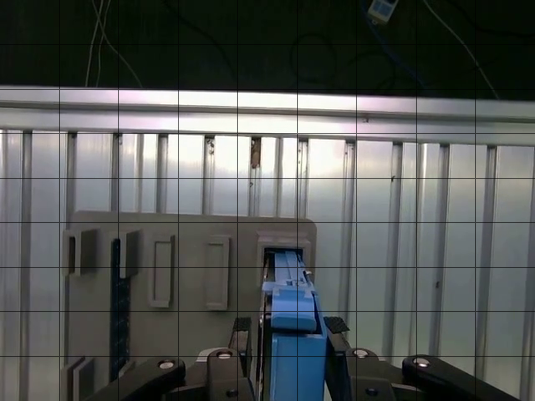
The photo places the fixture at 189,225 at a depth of 0.276 meters.
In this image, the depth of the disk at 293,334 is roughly 0.126 meters.
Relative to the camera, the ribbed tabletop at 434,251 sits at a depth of 0.281 meters.
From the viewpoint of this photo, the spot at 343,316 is 0.284 meters away.
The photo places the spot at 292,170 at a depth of 0.282 meters.
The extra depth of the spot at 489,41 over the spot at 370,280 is 0.789 meters.
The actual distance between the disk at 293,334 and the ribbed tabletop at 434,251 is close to 0.205 meters.
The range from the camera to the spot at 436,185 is 0.280 meters.
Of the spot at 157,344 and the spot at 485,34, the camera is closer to the spot at 157,344.
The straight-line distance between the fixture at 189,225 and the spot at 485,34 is 1.253 meters.
